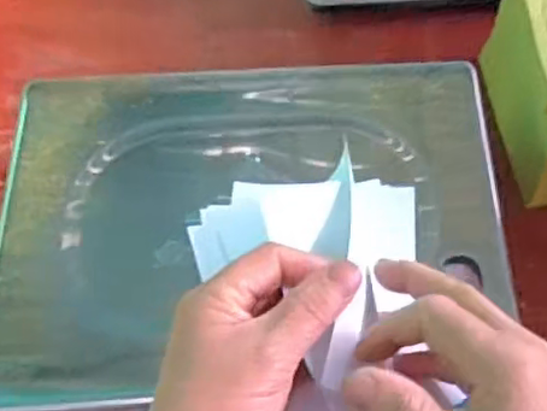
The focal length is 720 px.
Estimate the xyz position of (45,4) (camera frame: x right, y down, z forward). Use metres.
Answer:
(-0.198, -0.174, 0.708)

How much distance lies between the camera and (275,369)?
30.0 cm

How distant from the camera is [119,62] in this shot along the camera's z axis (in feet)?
2.19

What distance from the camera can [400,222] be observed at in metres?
0.42

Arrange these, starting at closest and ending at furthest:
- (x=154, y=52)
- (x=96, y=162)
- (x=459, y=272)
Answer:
(x=459, y=272) → (x=96, y=162) → (x=154, y=52)

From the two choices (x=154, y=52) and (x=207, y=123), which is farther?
(x=154, y=52)

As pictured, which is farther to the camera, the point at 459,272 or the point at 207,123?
the point at 207,123

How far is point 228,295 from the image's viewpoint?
322 millimetres

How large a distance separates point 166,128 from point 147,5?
0.26m

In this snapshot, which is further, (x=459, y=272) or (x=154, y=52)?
(x=154, y=52)

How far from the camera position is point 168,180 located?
0.45 meters

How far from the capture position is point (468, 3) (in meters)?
0.62

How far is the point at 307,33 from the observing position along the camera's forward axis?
664 millimetres

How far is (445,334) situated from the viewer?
29.0 centimetres

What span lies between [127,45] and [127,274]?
31.1 cm

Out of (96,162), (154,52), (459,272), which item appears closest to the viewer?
(459,272)

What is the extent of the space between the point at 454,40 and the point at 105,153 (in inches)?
12.63

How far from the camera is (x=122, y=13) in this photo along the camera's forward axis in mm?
694

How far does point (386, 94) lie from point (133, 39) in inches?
11.44

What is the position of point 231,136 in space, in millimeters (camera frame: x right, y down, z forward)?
(-24, -41, 468)

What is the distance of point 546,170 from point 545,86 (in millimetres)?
61

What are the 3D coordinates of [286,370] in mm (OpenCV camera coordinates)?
(5, 71, 303)
